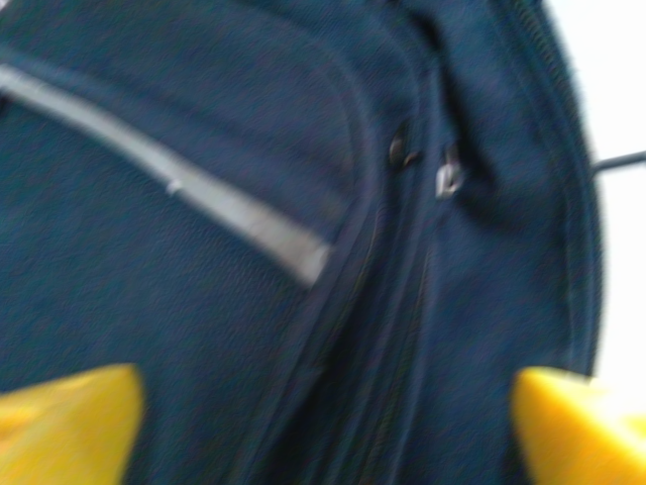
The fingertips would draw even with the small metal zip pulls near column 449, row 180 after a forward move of 3.4 centimeters.
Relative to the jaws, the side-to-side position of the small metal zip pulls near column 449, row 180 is 3.3 centimeters to the right.
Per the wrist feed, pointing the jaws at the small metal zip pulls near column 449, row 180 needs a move up.
